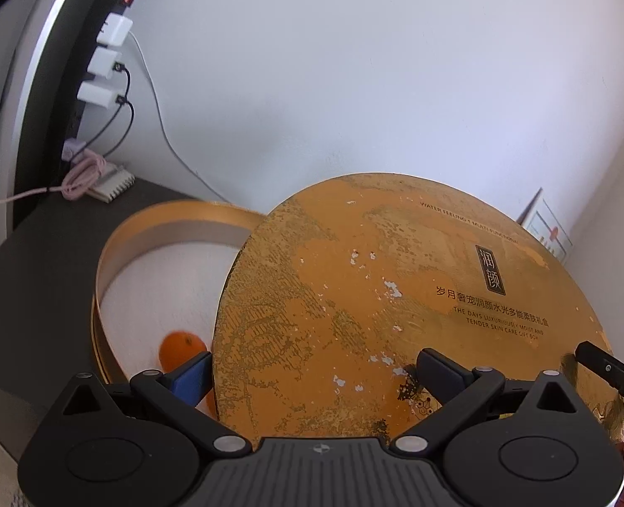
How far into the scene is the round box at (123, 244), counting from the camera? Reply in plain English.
I'd say 28.3cm.
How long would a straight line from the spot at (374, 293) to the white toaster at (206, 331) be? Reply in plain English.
I don't see the white toaster anywhere in the frame.
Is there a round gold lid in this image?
Yes
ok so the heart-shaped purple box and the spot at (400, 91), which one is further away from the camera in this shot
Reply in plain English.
I can't find the heart-shaped purple box in this picture.
